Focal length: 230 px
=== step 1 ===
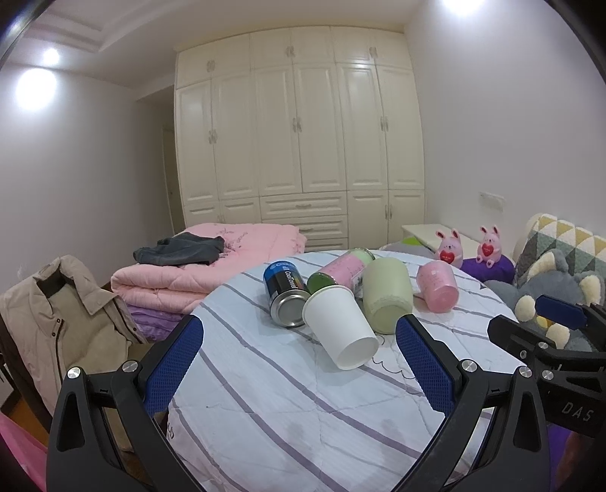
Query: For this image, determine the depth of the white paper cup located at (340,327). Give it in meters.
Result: Roughly 0.23m.
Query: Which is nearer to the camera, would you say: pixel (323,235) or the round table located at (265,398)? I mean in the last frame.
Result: The round table located at (265,398).
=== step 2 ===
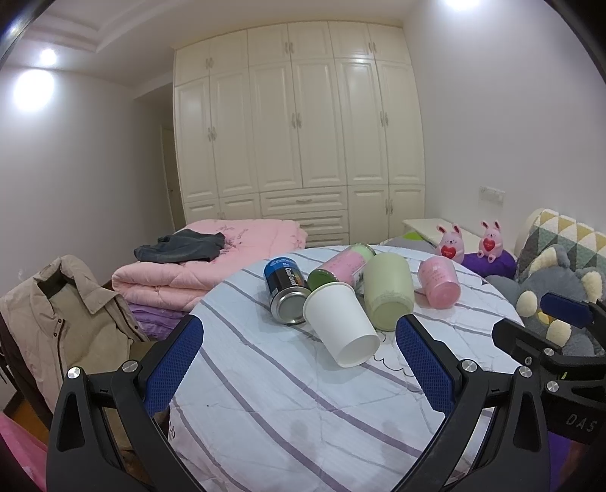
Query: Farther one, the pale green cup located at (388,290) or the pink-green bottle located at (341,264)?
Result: The pink-green bottle.
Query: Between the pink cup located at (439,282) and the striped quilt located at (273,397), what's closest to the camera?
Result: The striped quilt.
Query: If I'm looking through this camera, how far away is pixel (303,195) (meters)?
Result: Roughly 2.04m.
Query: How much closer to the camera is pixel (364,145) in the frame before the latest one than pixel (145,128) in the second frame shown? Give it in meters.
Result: 0.74m.
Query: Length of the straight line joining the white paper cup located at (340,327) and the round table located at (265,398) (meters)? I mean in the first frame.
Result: Roughly 0.11m.
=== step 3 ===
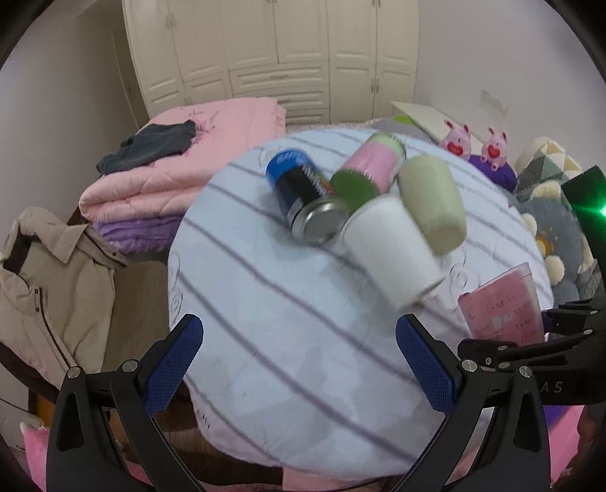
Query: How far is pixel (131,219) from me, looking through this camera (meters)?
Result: Roughly 0.78m.
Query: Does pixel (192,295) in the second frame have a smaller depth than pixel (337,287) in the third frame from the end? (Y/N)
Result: N.
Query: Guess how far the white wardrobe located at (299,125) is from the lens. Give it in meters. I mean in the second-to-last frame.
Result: Roughly 1.83m.
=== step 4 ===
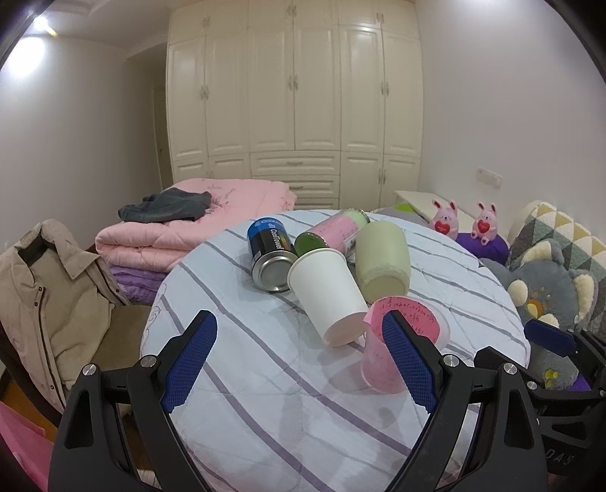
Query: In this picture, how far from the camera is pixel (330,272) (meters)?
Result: Roughly 0.23m.
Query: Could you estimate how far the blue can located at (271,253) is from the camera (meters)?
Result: Roughly 0.27m.
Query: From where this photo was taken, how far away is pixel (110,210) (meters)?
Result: Roughly 2.20m.
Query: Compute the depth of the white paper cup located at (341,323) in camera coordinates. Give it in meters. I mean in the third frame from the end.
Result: Roughly 0.23m.
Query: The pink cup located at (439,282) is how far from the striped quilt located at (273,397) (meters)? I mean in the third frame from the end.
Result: Roughly 0.27m.
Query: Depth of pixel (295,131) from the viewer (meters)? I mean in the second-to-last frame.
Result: Roughly 1.44m.
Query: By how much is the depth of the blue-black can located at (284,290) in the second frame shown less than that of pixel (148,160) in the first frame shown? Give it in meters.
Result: 2.50m.
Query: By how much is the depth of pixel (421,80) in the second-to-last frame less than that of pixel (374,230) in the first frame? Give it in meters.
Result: 0.73m.
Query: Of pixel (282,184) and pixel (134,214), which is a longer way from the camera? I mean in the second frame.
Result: Pixel (134,214).
